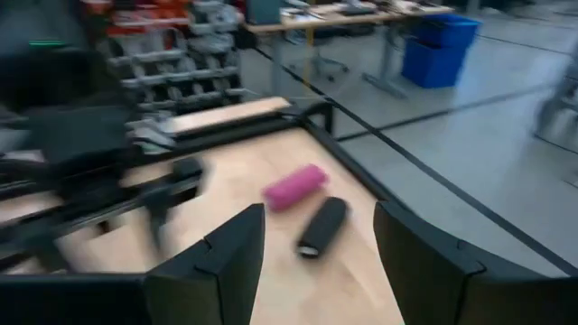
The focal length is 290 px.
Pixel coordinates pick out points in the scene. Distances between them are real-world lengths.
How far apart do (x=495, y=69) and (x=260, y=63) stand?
9.400ft

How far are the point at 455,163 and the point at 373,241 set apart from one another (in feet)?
6.101

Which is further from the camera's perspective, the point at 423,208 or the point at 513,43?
the point at 513,43

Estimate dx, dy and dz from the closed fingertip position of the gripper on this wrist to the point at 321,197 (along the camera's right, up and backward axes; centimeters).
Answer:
(4.0, -3.5, -37.2)

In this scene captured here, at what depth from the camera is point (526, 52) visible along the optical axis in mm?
3899

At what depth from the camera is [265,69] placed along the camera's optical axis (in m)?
3.602

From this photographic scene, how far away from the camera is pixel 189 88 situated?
86.16 inches

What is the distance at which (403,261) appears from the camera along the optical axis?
8.3cm

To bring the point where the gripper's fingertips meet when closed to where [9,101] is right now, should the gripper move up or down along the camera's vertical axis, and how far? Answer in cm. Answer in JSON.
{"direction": "up", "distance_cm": 6.1}

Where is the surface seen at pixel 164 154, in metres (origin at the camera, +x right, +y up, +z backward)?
(-0.247, 0.019, -0.571)

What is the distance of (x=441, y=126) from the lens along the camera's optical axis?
2.392 m

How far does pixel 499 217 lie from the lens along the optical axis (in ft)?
5.103

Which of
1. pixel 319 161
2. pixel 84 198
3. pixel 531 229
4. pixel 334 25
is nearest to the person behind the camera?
pixel 84 198

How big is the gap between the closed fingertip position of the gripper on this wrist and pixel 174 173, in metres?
0.178

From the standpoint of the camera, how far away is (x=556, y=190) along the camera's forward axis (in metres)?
1.722

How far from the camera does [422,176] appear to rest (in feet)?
6.108

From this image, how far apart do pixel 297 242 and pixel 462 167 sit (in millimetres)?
1933

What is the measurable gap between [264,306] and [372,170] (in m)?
1.698

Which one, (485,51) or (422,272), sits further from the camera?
(485,51)

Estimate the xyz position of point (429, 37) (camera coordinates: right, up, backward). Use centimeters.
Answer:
(140.0, 128.0, -291.7)

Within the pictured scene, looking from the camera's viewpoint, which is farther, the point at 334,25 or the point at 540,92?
the point at 540,92

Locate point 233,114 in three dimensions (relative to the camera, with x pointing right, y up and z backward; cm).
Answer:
(-13.9, 12.3, -71.3)

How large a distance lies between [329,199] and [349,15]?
7.489 ft

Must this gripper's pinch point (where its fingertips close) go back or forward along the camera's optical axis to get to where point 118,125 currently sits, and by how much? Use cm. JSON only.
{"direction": "forward", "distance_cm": 8.8}

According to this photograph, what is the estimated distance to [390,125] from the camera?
2425mm

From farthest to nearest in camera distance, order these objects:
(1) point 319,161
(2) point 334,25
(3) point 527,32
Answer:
1. (3) point 527,32
2. (2) point 334,25
3. (1) point 319,161

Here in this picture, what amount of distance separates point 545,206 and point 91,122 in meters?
2.128
